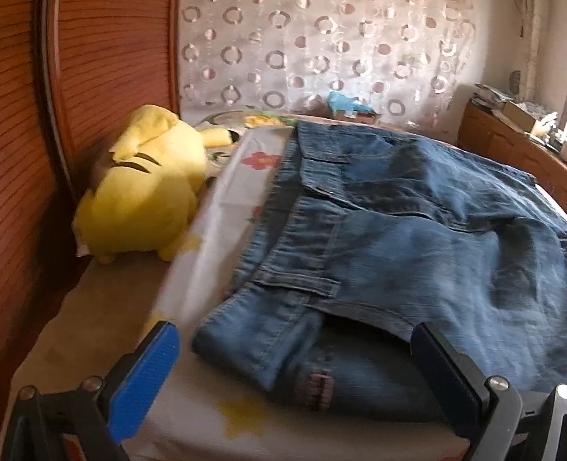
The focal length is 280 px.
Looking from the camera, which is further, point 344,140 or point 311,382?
point 344,140

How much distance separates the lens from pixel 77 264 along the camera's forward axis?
0.518 metres

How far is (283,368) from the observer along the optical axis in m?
0.134

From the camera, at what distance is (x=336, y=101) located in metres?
1.815

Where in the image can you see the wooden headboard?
(6, 171)

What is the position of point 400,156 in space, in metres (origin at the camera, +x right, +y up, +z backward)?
(0.165, 0.106, -0.359)

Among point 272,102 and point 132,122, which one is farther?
point 272,102

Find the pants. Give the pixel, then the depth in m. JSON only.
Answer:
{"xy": [411, 233], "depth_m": 0.211}

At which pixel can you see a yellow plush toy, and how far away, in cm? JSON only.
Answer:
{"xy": [145, 188], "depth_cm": 42.1}

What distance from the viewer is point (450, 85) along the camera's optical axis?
66.20 inches

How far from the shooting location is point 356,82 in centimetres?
181.7

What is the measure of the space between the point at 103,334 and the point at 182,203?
11.31 inches

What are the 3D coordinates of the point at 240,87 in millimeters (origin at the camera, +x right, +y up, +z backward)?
(-331, 1068, -1855)

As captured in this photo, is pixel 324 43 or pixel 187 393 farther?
pixel 324 43

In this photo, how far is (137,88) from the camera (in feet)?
2.410

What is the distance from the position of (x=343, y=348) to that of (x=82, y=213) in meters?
0.464

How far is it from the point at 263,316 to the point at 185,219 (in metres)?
0.402

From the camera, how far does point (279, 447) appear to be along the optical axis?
0.111 metres

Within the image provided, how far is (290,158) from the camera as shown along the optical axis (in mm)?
351

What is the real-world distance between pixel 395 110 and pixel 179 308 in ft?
7.058
